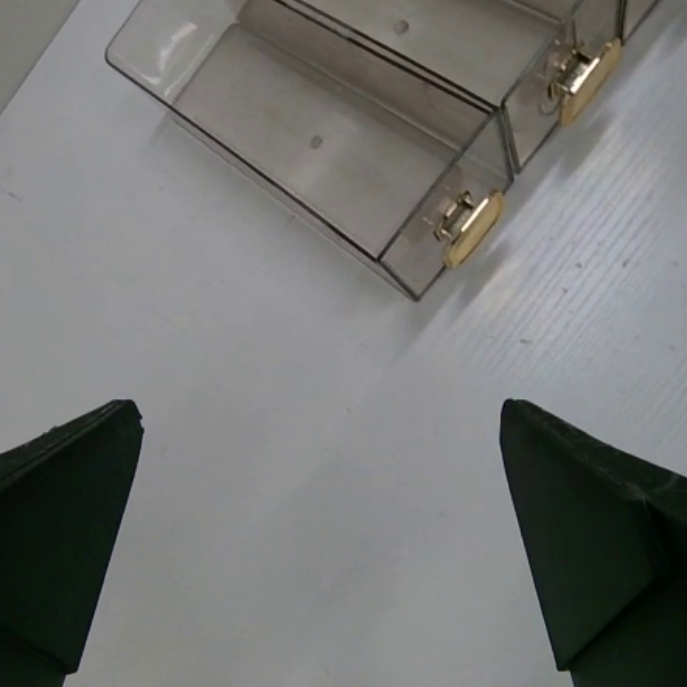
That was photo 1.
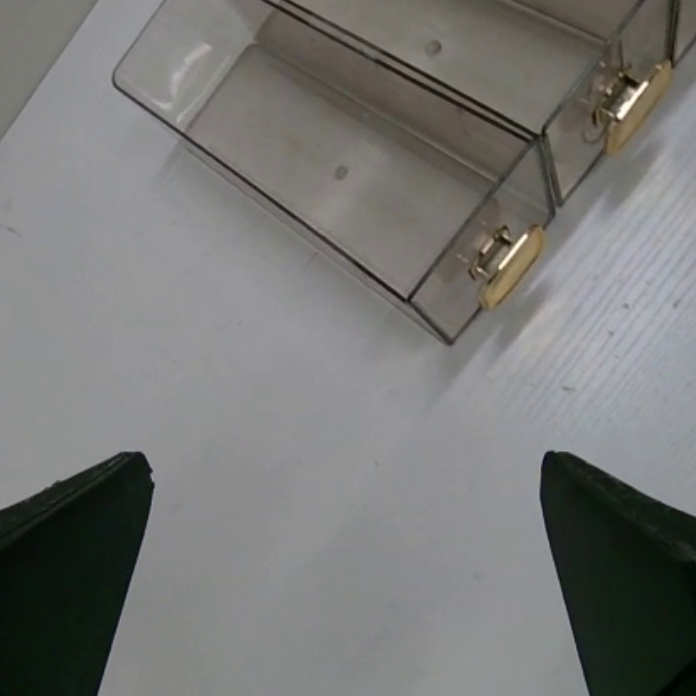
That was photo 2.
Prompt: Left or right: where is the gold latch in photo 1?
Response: right

